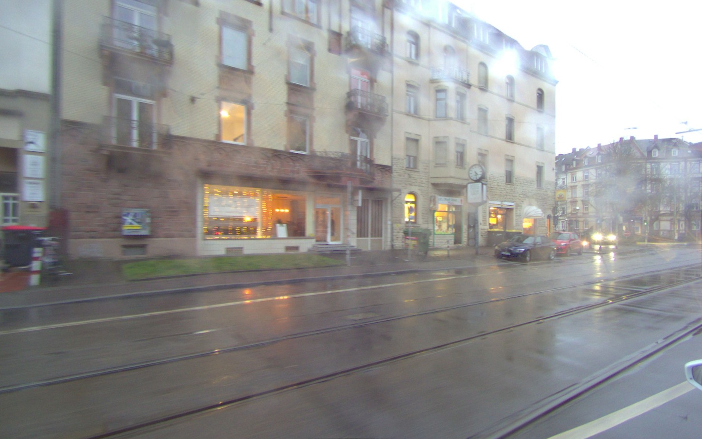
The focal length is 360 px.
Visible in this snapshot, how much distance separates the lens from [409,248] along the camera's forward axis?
1986 centimetres

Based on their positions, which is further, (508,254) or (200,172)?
(508,254)

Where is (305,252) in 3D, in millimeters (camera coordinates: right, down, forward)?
(-2168, 1328, 16063)

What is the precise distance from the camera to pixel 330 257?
14.7m

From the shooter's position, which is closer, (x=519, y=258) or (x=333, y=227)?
(x=519, y=258)

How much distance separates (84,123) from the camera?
13743mm

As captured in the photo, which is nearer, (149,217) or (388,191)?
(149,217)

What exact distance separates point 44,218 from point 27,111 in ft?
11.9

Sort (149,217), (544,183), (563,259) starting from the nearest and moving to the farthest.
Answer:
(149,217)
(563,259)
(544,183)

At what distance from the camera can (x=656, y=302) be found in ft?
24.6

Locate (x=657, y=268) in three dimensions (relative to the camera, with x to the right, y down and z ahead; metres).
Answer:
(11.88, 1.75, 14.08)

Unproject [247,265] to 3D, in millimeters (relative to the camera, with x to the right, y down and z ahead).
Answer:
(-3514, 1364, 11893)

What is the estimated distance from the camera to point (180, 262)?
1214cm

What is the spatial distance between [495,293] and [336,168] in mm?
13475

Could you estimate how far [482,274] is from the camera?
12.0m

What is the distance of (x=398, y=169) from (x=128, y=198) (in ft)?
49.2

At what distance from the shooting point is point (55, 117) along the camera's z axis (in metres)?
13.3

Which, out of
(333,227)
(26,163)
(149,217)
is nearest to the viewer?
(26,163)

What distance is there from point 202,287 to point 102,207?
7.99 metres

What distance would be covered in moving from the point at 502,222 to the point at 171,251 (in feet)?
82.0

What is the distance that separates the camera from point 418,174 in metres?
24.3

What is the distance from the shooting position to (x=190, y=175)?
15921 millimetres

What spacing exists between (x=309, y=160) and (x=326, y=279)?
938 cm
